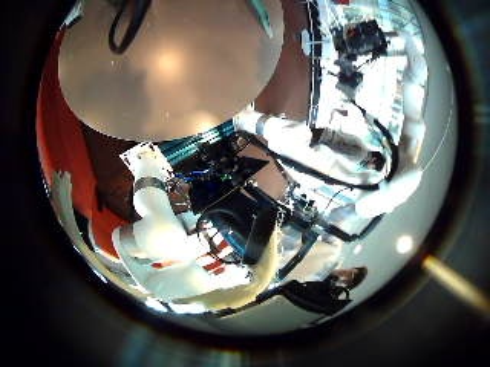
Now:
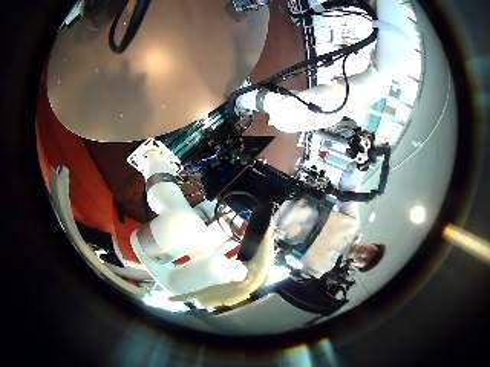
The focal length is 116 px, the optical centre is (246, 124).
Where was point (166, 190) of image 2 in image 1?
[154, 195]
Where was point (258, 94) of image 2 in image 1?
[260, 118]
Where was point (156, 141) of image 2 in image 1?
[153, 145]
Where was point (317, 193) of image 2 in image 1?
[304, 222]
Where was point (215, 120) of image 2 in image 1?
[213, 136]
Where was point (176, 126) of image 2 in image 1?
[175, 135]
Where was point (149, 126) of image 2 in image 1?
[148, 129]
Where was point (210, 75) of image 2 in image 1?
[217, 93]
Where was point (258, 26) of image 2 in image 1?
[269, 53]
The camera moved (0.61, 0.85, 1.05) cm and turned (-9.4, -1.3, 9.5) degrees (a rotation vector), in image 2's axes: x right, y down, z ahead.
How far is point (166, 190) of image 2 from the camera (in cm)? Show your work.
Match in image 1: (154, 195)
Lens distortion: too large to triangulate
Estimated depth ≈ 20.5 cm
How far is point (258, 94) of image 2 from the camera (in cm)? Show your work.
Match in image 1: (260, 118)
Lens distortion: small
Corrected for the turn = (260, 118) rotated by (9.4, 1.3, -9.5) degrees = (260, 96)
Parallax in x = 260 - 258 = 2 px, too small to triangulate
Estimated depth ≈ 43.8 cm
